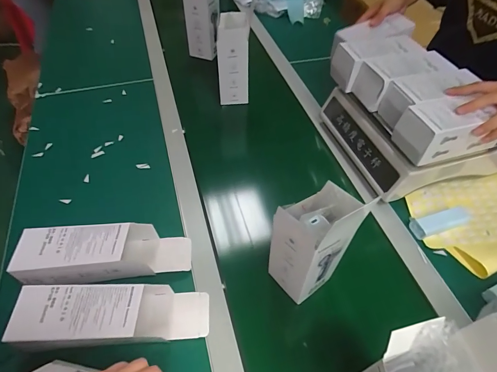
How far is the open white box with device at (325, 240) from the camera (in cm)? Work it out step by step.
Edges: (339, 187), (278, 284)
Physical span ≈ 16.2 cm
Apparent span = sqrt((339 - 278)^2 + (284 - 187)^2) = 115 px
Focal length ≈ 330 px
Distance = focal length * physical span / apparent span = 330 * 16.2 / 115 = 46.5 cm
